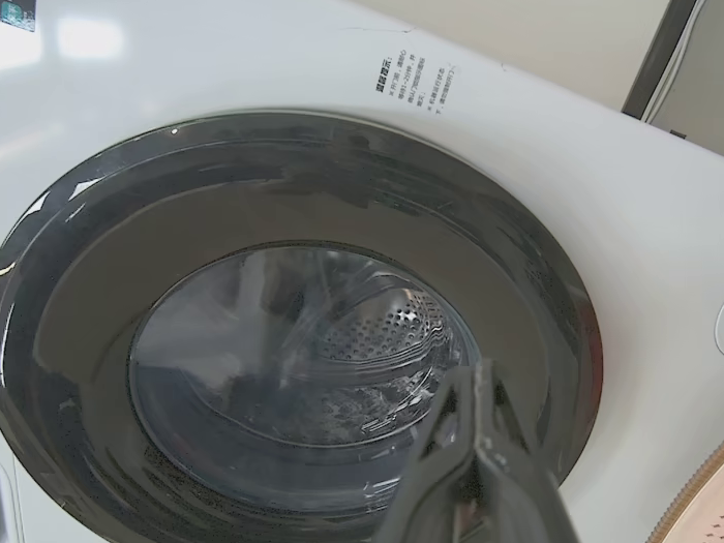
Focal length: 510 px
> What's the camera depth reading for the surface at <243, 43>? Measure in inches.
14.5 inches
> Guess how far the surface at <489, 308> is from the lens. Measure in inches.
15.8 inches
> So how far away from us is the surface at <25, 334> in this picture? Measure in inches.
16.3 inches
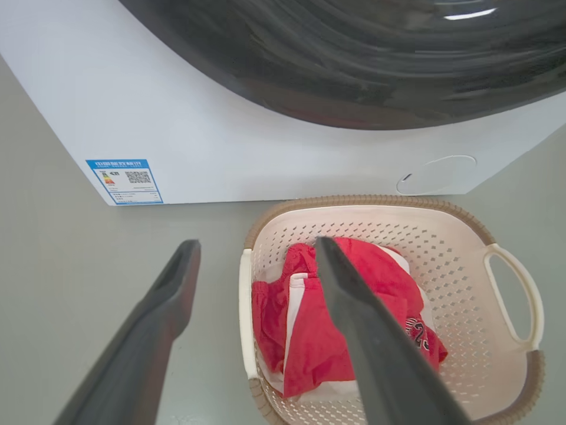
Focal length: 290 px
> What's the camera depth reading for the surface at <194, 215>? Measure in inches.
19.0 inches
> Guess how far the surface at <197, 26> is from the lens. Measure in inches.
7.2 inches
> So how far away from us is the surface at <70, 347> in this picture? Measure in inches.
13.9 inches
